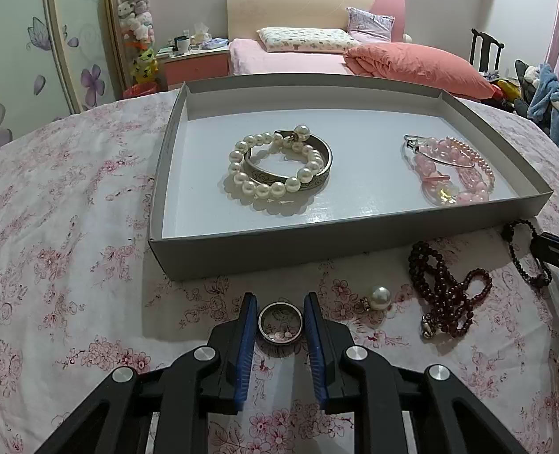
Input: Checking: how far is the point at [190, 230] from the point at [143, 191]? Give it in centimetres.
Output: About 5.8 centimetres.
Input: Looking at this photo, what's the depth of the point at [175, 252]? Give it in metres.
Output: About 0.114 metres.
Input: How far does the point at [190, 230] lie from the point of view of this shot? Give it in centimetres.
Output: About 15.4 centimetres.
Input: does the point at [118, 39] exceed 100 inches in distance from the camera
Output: No.
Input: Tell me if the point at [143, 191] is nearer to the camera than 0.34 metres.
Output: Yes.
